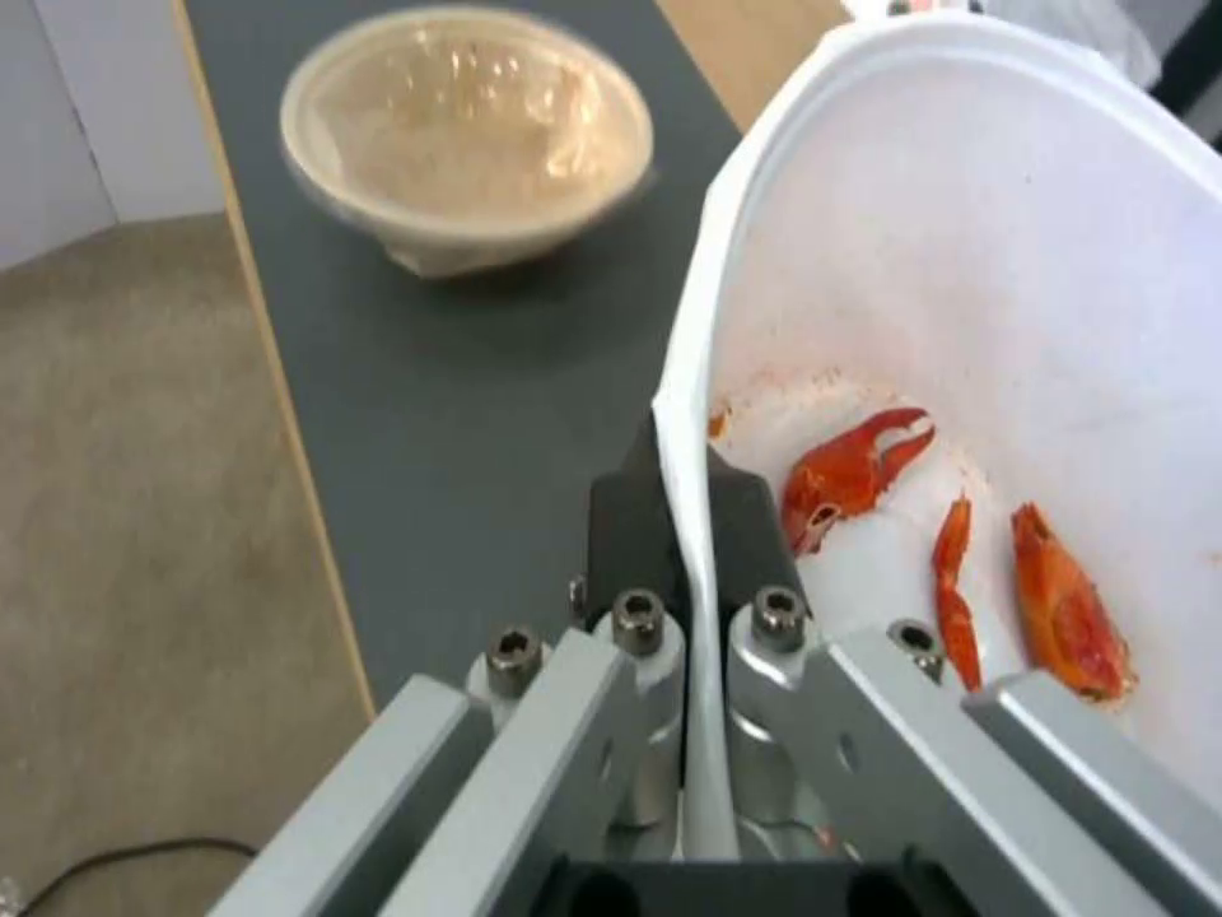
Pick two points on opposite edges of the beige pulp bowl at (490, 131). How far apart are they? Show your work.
Actual size ≈ 21.4 cm
Edges: (292, 169), (644, 103)
Apparent size = √((644 − 292)² + (169 − 103)²) = 358 px
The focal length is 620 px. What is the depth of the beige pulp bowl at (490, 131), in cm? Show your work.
Depth = focal length × actual size ÷ apparent size = 620 × 21.4 ÷ 358 = 37.1 cm
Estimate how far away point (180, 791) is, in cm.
83.8
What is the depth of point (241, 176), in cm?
38.3
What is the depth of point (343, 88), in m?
0.35
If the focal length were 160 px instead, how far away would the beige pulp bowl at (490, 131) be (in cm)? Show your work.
Depth = focal length × actual size ÷ apparent size = 160 × 21.4 ÷ 358 = 9.6 cm
